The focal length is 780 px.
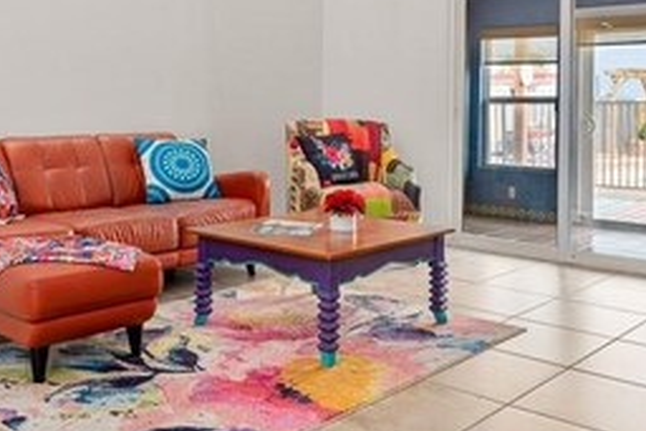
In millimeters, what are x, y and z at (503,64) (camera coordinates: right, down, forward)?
(1417, -1201, 6028)

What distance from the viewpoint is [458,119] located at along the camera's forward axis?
616 cm

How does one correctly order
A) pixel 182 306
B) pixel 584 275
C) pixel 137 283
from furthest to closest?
pixel 584 275, pixel 182 306, pixel 137 283

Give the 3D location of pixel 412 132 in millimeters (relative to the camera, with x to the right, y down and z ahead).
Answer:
(733, -699, 6359)

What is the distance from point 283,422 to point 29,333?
1.08m

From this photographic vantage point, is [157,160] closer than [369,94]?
Yes

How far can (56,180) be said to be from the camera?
15.5 feet

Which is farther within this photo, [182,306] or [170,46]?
[170,46]

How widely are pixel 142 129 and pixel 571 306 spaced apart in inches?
123

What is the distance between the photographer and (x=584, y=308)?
4.36 m

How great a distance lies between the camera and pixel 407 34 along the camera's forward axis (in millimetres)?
6300

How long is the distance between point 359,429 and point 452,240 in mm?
3657

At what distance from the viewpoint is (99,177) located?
16.2ft

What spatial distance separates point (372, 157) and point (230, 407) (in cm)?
326

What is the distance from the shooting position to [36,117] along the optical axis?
5.01m

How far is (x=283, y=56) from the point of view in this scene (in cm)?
647

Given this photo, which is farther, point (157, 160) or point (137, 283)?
point (157, 160)

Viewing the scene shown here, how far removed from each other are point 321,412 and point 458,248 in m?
3.38

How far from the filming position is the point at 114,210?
479 cm

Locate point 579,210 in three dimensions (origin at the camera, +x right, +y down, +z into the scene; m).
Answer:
(1.85, -0.06, 5.68)

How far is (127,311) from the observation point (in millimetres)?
3360

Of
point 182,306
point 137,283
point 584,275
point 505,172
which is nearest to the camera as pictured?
point 137,283

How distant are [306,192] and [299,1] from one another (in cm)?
193
